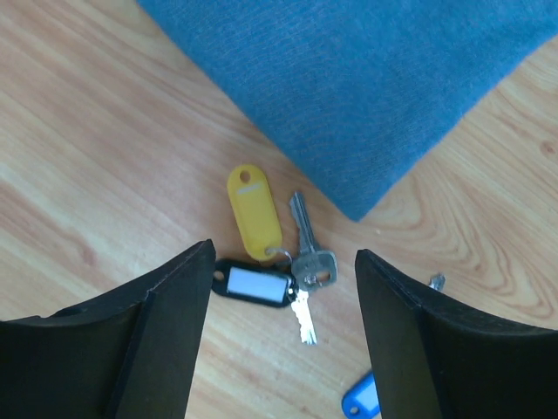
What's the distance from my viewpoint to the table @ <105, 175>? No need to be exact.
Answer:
0.17 metres.
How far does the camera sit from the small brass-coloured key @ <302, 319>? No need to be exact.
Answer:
0.19 metres.
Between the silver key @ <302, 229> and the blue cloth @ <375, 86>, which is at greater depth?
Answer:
The silver key.
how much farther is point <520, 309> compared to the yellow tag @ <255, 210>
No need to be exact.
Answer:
0.03 metres.
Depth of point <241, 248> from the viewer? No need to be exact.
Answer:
0.18 metres.
